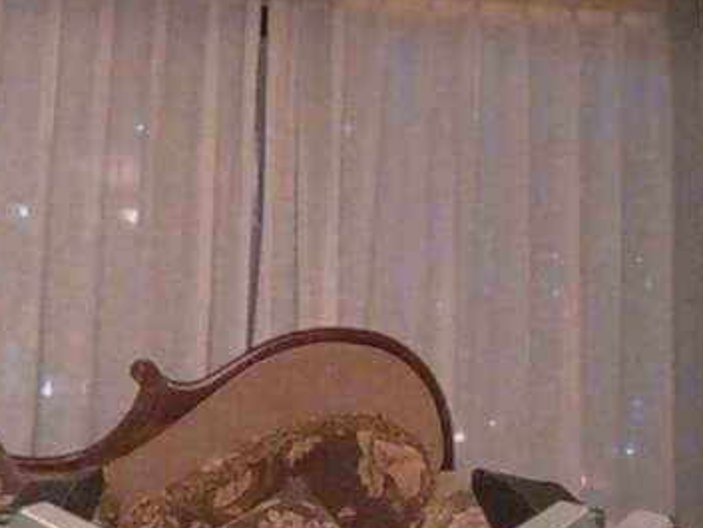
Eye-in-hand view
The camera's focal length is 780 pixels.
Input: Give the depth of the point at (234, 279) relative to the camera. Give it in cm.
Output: about 267.3 centimeters
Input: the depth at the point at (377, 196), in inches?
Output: about 111.1 inches
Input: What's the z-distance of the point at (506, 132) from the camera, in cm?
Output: about 293.7 centimeters
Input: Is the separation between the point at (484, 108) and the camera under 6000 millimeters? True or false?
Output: true
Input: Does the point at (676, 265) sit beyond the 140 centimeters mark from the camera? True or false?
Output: true
